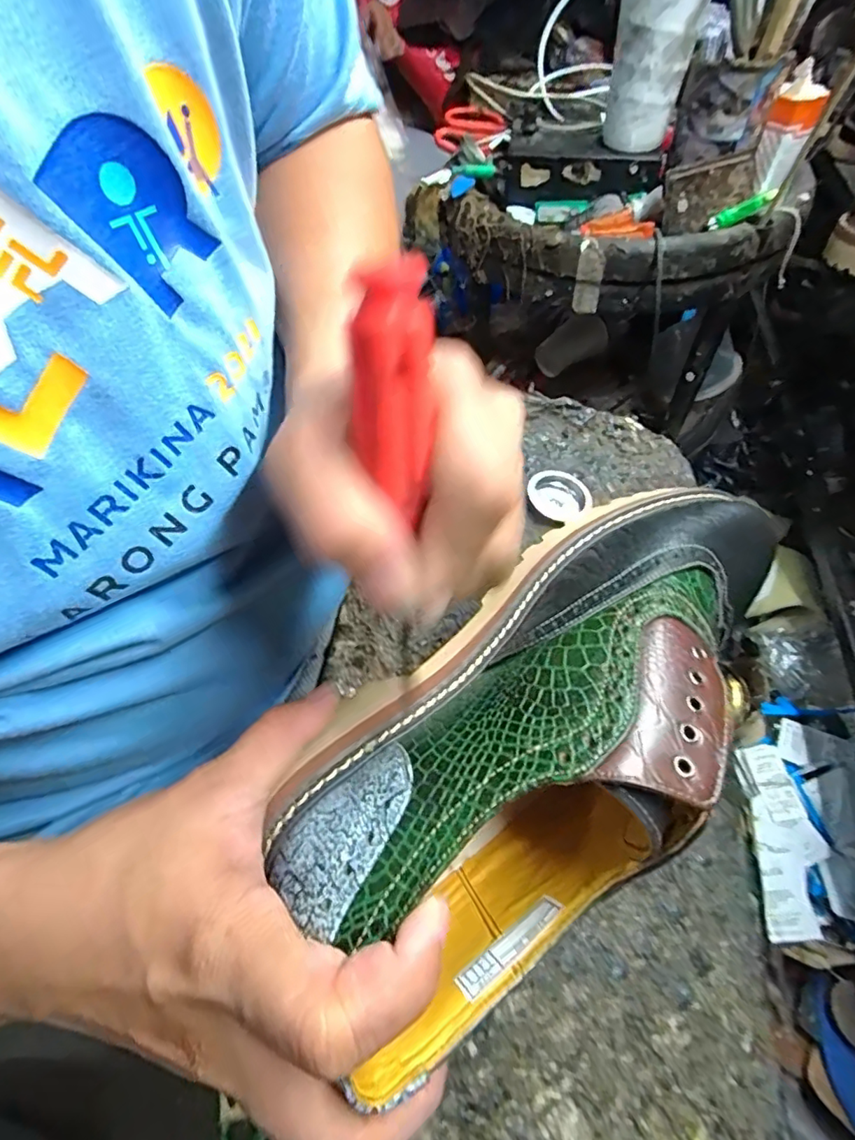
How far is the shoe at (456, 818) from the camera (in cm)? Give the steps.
Edges: (306, 936), (772, 517)
Actual size across the line of sight: about 27.1 cm
Apparent size = sqrt((772 - 306)^2 + (936 - 517)^2) = 627 px
Focal length: about 530 px
Depth = focal length * actual size / apparent size = 530 * 27.1 / 627 = 22.9 cm
